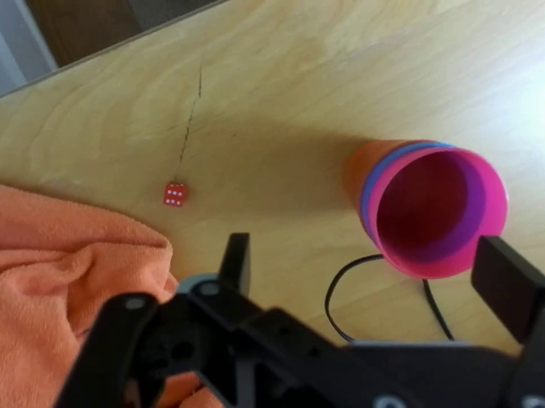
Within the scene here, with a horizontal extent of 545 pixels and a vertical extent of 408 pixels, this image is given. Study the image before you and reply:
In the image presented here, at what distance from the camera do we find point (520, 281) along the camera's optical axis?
126 millimetres

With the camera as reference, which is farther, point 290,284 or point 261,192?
point 290,284

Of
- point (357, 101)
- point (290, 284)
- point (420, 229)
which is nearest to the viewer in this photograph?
point (420, 229)

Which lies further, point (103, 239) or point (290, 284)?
point (290, 284)

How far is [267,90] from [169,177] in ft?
0.340

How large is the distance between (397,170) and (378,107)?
12.0 cm

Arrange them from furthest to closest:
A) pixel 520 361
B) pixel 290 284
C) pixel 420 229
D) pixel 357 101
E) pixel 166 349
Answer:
pixel 290 284 → pixel 357 101 → pixel 420 229 → pixel 166 349 → pixel 520 361

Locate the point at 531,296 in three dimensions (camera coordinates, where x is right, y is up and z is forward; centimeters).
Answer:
(7.7, -2.8, 12.2)

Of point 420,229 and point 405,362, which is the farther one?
point 420,229

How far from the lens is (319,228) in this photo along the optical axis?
354 mm

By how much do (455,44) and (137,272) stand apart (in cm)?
29.9

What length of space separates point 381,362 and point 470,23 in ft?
1.020

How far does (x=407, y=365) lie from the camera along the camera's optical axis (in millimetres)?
88

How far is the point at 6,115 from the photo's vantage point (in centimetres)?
31.5

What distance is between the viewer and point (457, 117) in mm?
334

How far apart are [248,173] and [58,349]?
184 mm

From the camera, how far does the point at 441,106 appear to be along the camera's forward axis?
1.086ft

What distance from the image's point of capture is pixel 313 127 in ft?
1.084

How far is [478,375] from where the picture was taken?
8.6 cm

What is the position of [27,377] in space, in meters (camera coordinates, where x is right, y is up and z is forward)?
(-0.158, -0.113, 0.273)

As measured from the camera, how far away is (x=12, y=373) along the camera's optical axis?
269 mm

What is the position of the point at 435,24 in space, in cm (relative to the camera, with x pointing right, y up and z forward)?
(12.4, 13.6, 31.4)

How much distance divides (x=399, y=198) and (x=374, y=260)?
6.4 cm
